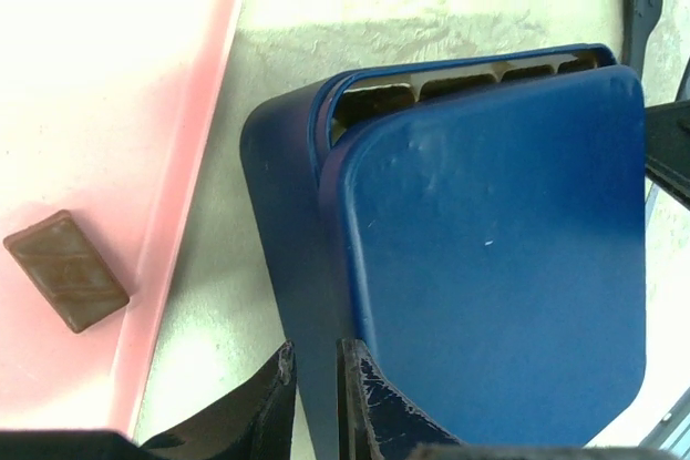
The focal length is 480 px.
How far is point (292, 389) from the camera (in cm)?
11.4
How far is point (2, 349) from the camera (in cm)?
14.7
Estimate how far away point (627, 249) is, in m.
0.241
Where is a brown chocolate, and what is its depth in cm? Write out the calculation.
Position in the image: (52, 249)
Edge pixels: (34, 225), (101, 318)
Size in the image = √((101 - 34)² + (318 - 225)²) = 115 px
True size ≈ 3.4 cm
Distance from the camera = focal length · true size / size in the image = 480 · 3.4 / 115 = 14.2 cm
